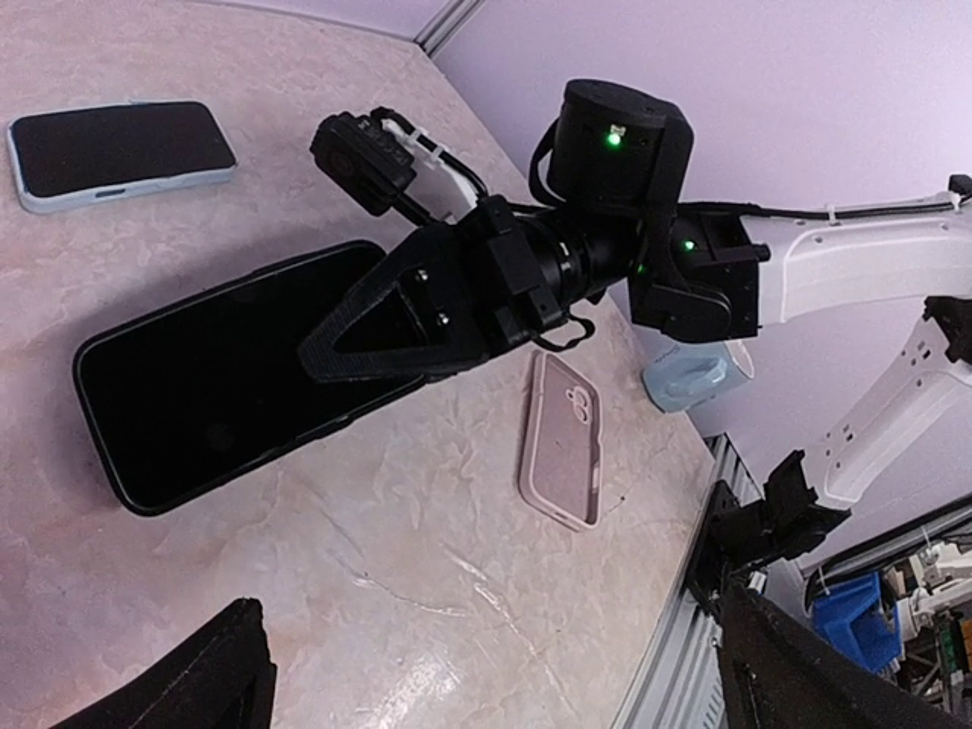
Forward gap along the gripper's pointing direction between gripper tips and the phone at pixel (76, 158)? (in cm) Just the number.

19.3

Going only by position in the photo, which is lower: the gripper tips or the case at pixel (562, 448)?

the gripper tips

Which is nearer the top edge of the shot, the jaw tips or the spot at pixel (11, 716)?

the jaw tips

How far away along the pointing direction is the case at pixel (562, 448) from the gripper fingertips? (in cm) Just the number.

28.7

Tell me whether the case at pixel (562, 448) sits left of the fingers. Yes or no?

no

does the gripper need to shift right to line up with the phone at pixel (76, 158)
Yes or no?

no

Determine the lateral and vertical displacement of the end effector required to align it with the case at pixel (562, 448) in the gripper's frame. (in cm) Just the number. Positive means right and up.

6.0, -15.8

